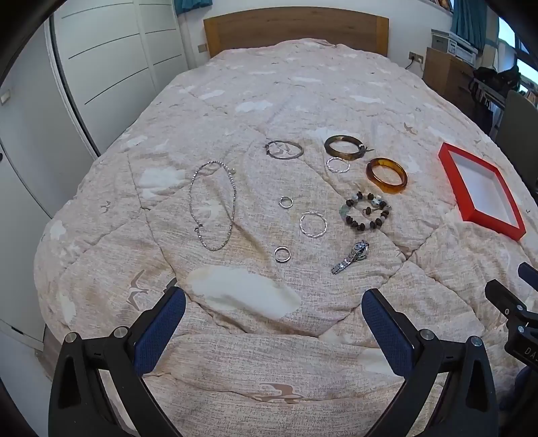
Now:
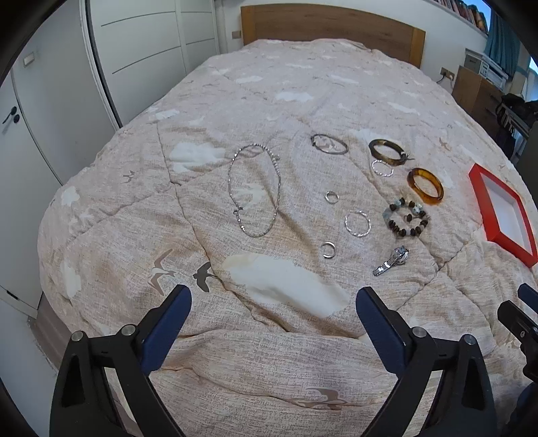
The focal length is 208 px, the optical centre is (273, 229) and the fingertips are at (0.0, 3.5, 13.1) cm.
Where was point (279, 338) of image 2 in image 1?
[234, 338]
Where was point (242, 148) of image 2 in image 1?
[201, 167]
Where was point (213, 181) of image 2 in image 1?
[175, 203]
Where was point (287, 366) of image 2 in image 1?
[241, 363]
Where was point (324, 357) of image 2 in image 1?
[279, 355]
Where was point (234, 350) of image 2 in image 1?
[197, 351]
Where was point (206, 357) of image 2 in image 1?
[178, 361]
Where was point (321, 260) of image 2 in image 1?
[273, 265]
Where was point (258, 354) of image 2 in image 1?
[216, 354]
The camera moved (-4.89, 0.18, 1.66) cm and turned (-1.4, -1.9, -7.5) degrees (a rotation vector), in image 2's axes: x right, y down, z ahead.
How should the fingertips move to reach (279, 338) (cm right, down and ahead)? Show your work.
Same point in image 1: (234, 338)
Lens distortion: too large to triangulate
Depth ≈ 15.8 cm
Right of the camera ≈ 0.5 cm
Down from the camera ≈ 9.1 cm
Offset = (right, down, depth) - fingertips = (0.5, 9.1, 15.8) - (0.0, 3.5, 13.1) = (0.5, 5.6, 2.7) cm
Would closing now pinch that exact spot? no
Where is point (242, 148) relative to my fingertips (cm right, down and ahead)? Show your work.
Same point in image 1: (201, 167)
Lens distortion: too large to triangulate
Depth ≈ 32.5 cm
Right of the camera ≈ -5.1 cm
Down from the camera ≈ -13.5 cm
Offset = (right, down, depth) - fingertips = (-5.1, -13.5, 32.5) - (0.0, 3.5, 13.1) = (-5.1, -17.0, 19.4) cm
Would closing now pinch that exact spot? no
